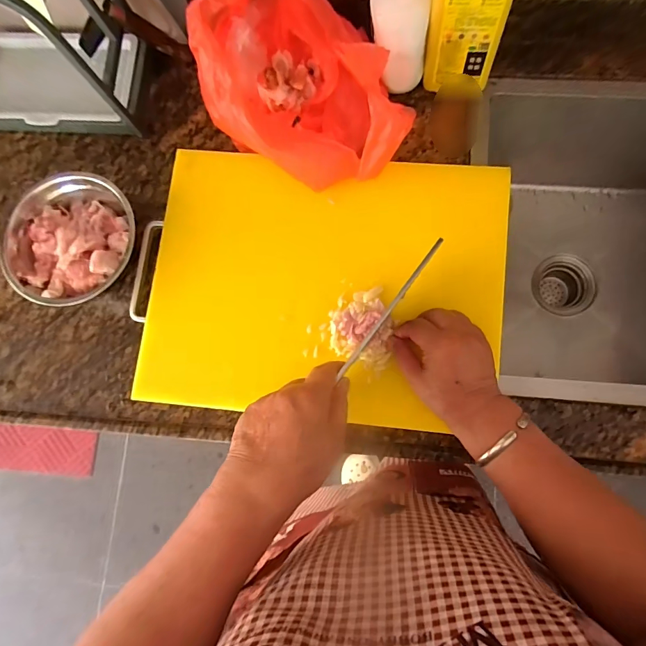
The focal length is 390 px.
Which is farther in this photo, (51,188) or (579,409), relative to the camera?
(51,188)

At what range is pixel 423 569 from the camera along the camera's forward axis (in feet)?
0.82

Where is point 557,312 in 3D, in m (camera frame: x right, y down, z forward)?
(0.425, -0.016, 0.661)

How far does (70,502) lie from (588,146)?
1.91 m

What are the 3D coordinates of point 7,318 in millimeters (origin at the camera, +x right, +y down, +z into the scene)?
(-464, -2, 642)

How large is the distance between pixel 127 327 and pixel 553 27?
69.6cm

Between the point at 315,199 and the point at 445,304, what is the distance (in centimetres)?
22.1

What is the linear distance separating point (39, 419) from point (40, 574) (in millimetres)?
1416

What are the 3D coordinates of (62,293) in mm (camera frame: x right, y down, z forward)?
(-338, -35, 563)

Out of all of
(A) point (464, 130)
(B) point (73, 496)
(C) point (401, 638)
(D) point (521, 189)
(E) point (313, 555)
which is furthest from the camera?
(B) point (73, 496)

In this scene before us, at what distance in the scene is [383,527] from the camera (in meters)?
0.31

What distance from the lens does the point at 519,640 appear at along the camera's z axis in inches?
6.94

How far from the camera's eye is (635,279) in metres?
0.65

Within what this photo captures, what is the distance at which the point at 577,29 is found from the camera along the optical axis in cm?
50.2

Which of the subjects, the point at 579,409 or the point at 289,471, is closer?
the point at 289,471

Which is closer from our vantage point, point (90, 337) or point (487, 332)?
point (487, 332)

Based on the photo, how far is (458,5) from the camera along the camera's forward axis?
1.408 ft

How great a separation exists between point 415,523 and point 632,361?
1.790 ft

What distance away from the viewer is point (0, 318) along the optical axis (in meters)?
0.65

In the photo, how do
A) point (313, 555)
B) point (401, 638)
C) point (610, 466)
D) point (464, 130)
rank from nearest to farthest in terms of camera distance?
point (401, 638) < point (313, 555) < point (610, 466) < point (464, 130)

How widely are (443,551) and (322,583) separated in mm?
89

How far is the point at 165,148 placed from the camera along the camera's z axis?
630mm

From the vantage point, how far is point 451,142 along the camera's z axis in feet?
1.78
